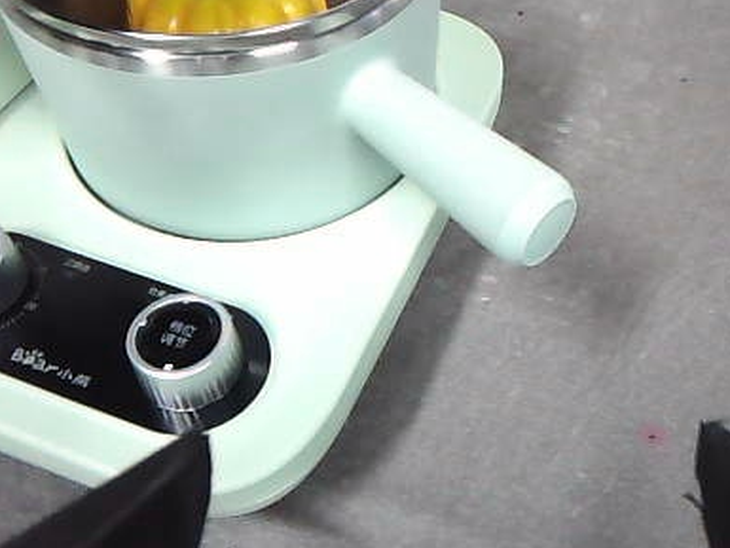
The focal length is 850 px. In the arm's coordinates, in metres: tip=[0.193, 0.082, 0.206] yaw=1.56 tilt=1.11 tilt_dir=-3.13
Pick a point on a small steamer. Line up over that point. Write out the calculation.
Small steamer: at (249, 120)
Where the gripper would land: below the picture
Error right in the picture ≈ -0.069 m
Error up in the picture ≈ 0.155 m
Picture right, in the arm's axes = (cos(yaw), sin(yaw)) = (cos(1.56), sin(1.56)) = (0.011, 1.000)
Picture up, in the arm's axes = (-sin(yaw), cos(yaw)) = (-1.000, 0.011)
Move = error right × picture right + error up × picture up = -0.069 × (0.011, 1.000) + 0.155 × (-1.000, 0.011) = (-0.156, -0.067) m
Target = tip + move = (0.193, 0.082) + (-0.156, -0.067) = (0.037, 0.015) m
Length of the move = √((-0.156)² + (-0.067)²) = 0.170 m
Already lined up (within 0.02 m)? 0.170 ≥ 0.02, so no
